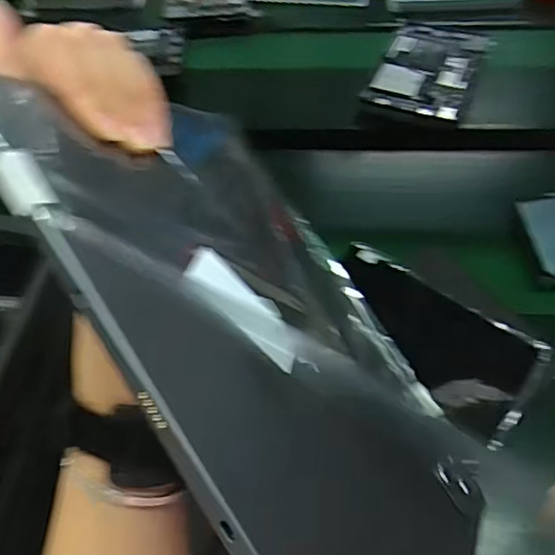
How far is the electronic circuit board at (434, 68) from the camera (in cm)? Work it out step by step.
Opposite edges: (373, 74), (471, 99)
Real span ≈ 18.6 cm
Span in the image = √((471 - 373)² + (99 - 74)²) = 101 px
Focal length ≈ 540 px
Depth = focal length × real span / span in the image = 540 × 18.6 / 101 = 99.4 cm
